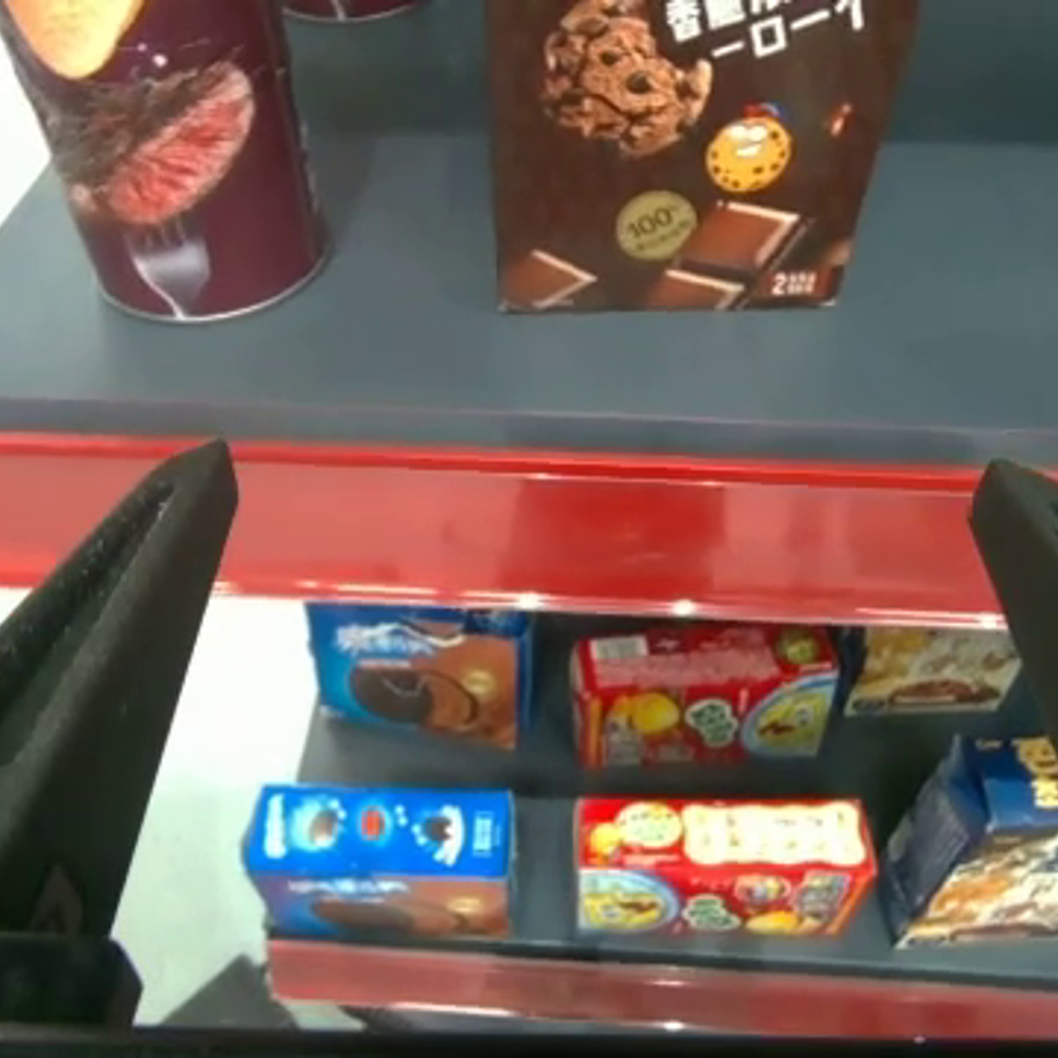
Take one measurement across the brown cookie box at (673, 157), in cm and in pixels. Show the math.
Real size ≈ 8.5 cm
Edge pixels: (492, 157), (874, 157)
Apparent size = 874 - 492 = 382 px
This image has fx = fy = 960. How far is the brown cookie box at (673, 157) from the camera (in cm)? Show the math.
Distance = focal length · real size / apparent size = 960 · 8.5 / 382 = 21.4 cm
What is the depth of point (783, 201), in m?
0.22
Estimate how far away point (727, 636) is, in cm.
51.2
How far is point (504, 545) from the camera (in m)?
0.23
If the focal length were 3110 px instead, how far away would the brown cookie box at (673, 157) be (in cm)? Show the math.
Distance = focal length · real size / apparent size = 3110 · 8.5 / 382 = 69.2 cm
